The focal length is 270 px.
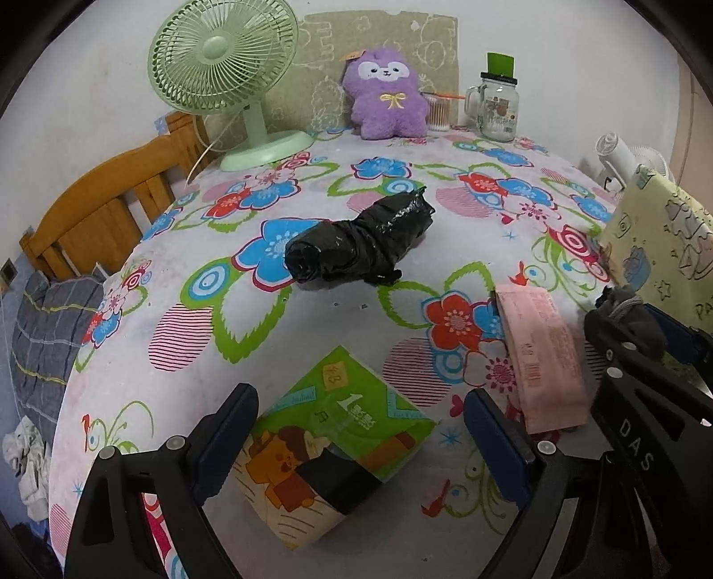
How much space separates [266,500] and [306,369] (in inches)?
2.80

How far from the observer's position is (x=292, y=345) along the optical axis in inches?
5.76

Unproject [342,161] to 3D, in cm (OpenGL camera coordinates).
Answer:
(-2.3, 19.9, -32.7)

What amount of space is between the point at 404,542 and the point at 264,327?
135mm

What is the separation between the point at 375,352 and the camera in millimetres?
139

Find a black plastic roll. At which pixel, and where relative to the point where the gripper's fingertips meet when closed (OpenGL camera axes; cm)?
(361,243), offset (0.1, 7.3, -2.0)

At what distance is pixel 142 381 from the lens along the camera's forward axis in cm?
13.5

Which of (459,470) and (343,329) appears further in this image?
(343,329)

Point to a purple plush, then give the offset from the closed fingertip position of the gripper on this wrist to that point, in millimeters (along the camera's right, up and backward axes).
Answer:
(387,96), offset (47, 390, -219)

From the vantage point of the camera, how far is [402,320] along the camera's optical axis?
151mm

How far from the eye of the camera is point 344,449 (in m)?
0.087

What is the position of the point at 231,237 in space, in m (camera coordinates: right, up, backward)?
(-0.119, 0.068, -0.228)

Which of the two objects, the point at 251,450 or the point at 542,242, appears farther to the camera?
the point at 542,242

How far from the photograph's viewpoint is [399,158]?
0.324m

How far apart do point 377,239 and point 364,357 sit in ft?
0.236

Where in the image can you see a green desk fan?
[222,58]

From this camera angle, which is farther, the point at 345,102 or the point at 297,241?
the point at 345,102

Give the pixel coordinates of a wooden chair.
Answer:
(102,214)

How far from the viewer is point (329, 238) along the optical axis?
0.141 meters

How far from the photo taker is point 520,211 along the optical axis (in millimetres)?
221

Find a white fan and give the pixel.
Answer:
(624,161)

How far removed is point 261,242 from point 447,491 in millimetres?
215

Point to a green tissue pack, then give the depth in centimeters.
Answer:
(338, 428), 9.1 centimeters
